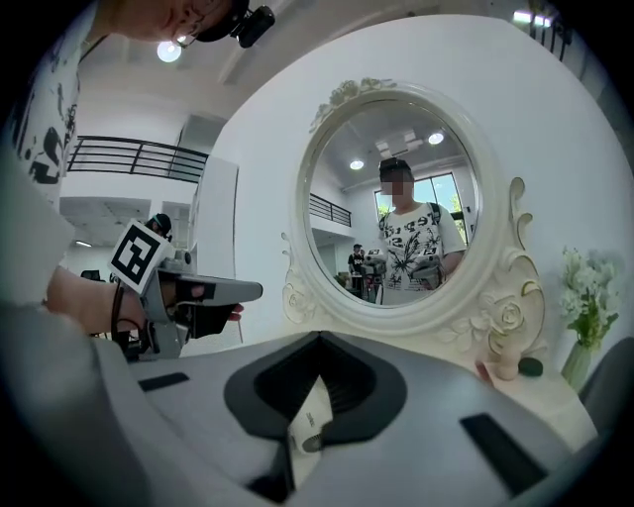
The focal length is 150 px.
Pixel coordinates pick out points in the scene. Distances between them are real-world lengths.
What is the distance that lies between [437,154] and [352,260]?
0.339 metres

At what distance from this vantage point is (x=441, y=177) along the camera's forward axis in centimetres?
25.0

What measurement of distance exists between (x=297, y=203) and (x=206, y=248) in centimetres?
82.6

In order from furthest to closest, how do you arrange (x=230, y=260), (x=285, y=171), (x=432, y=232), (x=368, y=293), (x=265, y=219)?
(x=230, y=260) > (x=265, y=219) > (x=285, y=171) > (x=368, y=293) > (x=432, y=232)

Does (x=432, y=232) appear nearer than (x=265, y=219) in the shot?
Yes

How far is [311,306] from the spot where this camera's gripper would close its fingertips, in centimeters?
33.7

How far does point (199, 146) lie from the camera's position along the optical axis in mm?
2658

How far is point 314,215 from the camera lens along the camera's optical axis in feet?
1.591

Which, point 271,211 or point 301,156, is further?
point 271,211

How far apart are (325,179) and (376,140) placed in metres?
0.199

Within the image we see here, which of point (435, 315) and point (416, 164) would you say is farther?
point (416, 164)

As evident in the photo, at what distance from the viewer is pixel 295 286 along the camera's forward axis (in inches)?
18.50

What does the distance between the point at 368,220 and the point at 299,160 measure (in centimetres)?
30.9

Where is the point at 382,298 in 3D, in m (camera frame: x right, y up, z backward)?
(0.153, -0.103, -0.330)

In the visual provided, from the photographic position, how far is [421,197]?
28.6cm

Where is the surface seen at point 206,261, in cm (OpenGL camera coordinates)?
(-76.6, -4.6, -88.9)

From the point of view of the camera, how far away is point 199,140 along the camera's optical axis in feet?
8.547

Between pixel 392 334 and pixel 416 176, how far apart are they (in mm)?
356

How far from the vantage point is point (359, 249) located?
0.392 meters

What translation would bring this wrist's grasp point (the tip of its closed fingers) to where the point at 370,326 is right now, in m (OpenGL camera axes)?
(0.123, -0.103, -0.193)

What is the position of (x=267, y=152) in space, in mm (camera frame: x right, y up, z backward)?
(-265, 541, -680)

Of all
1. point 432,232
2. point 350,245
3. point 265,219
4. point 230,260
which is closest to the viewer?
point 432,232

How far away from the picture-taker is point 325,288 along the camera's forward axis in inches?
15.30

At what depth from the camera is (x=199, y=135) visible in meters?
2.516

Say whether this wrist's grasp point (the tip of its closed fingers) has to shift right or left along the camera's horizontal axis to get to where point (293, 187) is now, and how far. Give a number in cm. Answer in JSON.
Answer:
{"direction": "left", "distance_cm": 7.5}

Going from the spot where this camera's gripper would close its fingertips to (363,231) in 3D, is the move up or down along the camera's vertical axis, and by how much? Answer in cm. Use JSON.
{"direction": "up", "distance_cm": 11.7}

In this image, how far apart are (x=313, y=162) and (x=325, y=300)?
447 millimetres
